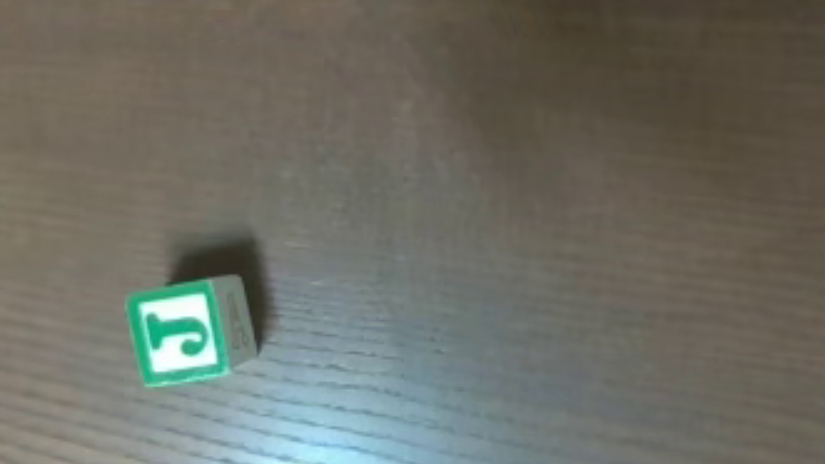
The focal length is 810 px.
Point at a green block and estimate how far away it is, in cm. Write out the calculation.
Location: (193, 338)
Edges: (136, 343), (249, 320)
Size in the image = √((249 - 136)² + (343 - 320)²) = 115 px
Real size ≈ 3.7 cm
Distance from the camera = focal length · real size / size in the image = 810 · 3.7 / 115 = 26.1 cm
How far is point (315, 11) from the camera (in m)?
0.262
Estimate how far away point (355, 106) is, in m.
0.263
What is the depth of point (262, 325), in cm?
27.7
